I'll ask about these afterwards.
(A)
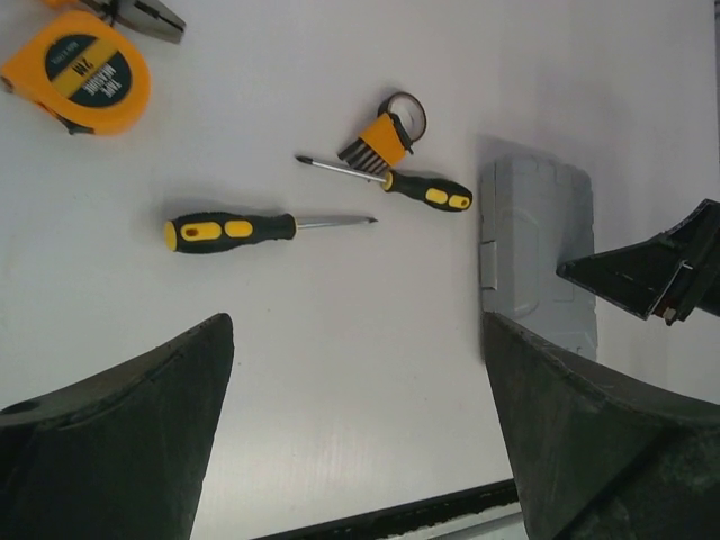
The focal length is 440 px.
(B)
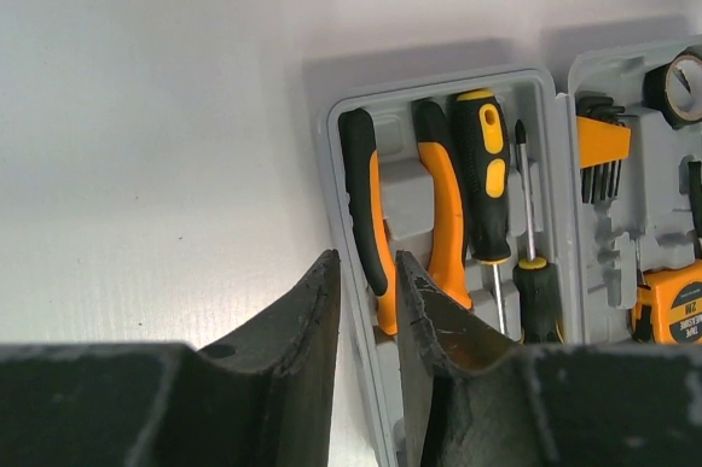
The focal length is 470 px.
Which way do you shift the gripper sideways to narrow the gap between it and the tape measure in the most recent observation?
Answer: Right
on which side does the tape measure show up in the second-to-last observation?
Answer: Left
